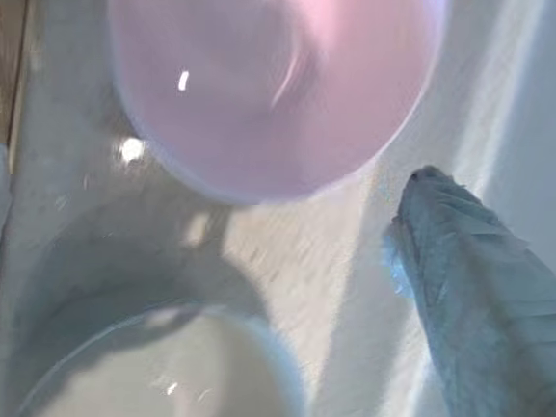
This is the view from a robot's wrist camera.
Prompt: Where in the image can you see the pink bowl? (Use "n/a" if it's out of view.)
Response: (274, 30)

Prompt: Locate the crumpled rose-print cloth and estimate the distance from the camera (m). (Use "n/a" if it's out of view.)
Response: n/a

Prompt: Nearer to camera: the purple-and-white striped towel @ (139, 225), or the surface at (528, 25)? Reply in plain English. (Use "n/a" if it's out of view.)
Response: n/a

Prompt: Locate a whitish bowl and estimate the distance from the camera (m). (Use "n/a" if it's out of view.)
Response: (152, 405), 0.26 m

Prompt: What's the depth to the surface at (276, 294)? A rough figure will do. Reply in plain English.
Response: Somewhere near 0.29 m.

